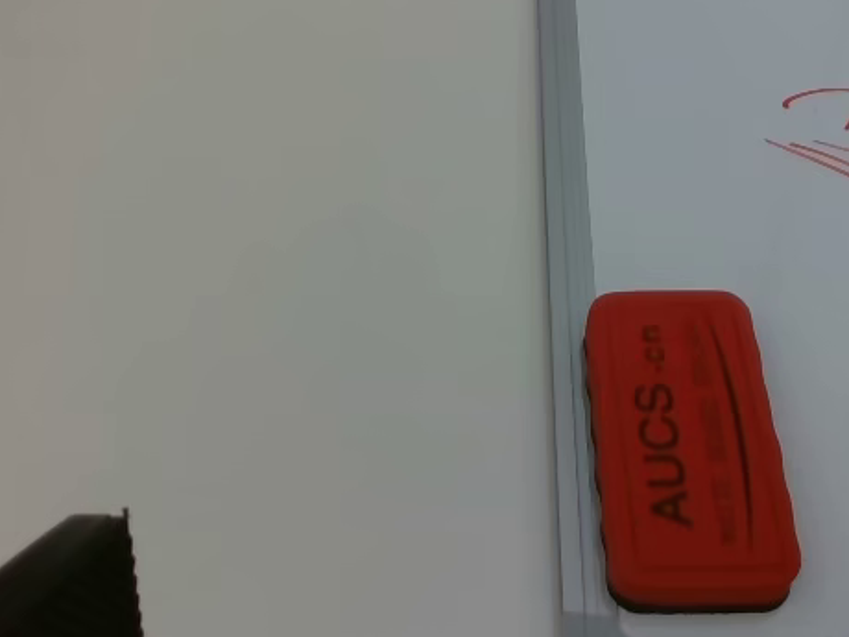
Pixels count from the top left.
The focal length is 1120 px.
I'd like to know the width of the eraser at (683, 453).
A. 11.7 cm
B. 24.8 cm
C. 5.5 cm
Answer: C
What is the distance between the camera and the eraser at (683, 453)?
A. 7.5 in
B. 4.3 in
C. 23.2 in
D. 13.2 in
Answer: D
